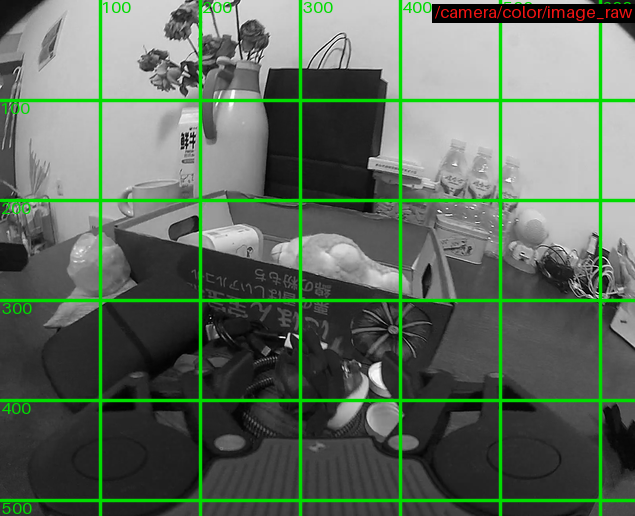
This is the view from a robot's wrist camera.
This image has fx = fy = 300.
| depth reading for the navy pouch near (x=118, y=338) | 0.167 meters. |
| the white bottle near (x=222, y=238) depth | 0.261 meters. |
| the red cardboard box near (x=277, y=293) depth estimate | 0.220 meters. |
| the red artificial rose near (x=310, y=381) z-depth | 0.147 meters. |
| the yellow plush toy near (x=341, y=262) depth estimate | 0.212 meters. |
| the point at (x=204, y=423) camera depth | 0.063 meters. |
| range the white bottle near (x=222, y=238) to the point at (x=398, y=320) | 0.171 meters. |
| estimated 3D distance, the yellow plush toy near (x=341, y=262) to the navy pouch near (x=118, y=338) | 0.169 meters. |
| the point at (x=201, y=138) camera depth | 0.443 meters. |
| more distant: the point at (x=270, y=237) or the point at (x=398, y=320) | The point at (x=270, y=237). |
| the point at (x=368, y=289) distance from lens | 0.197 meters. |
